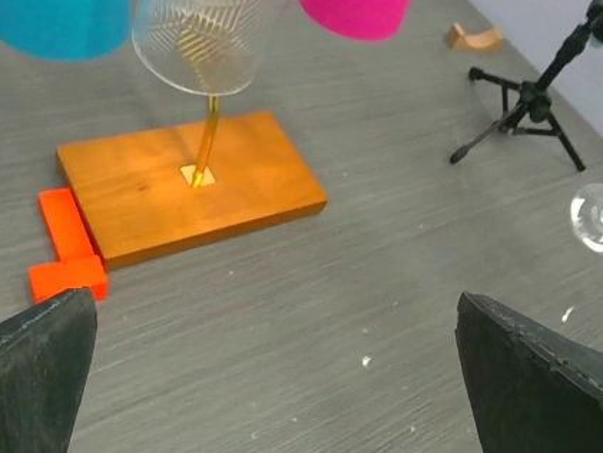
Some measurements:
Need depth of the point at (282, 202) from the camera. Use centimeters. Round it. 55
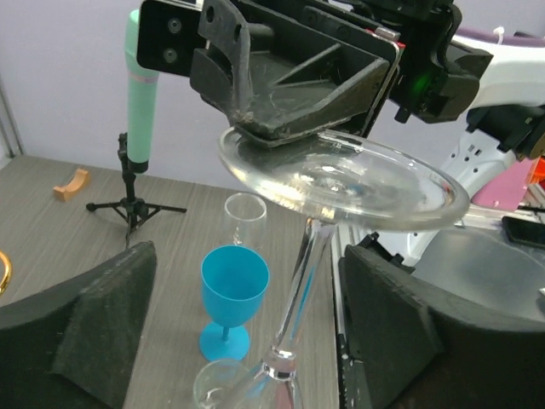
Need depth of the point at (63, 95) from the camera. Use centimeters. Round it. 73
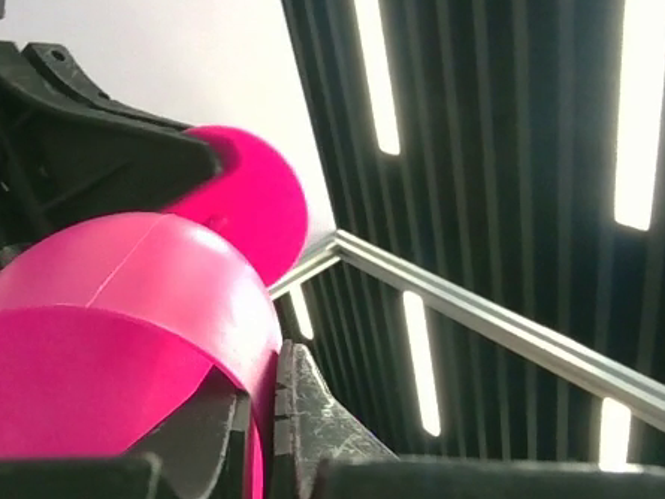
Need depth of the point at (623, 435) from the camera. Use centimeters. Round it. 244
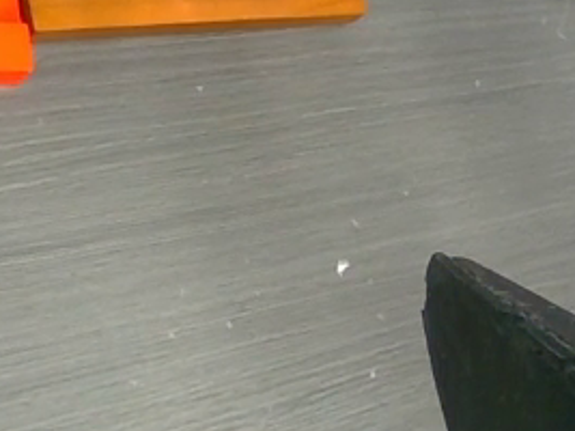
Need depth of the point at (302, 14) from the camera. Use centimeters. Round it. 54
